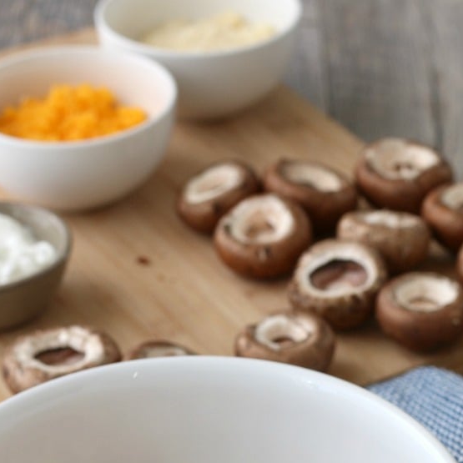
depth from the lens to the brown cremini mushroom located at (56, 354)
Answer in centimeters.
That's 77.0 cm.
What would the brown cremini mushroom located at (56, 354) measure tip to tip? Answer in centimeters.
Around 5.1 cm long.
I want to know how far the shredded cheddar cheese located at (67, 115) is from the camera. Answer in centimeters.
About 88.8 cm.
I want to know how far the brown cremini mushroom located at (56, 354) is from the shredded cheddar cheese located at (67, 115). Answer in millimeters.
Around 173 mm.
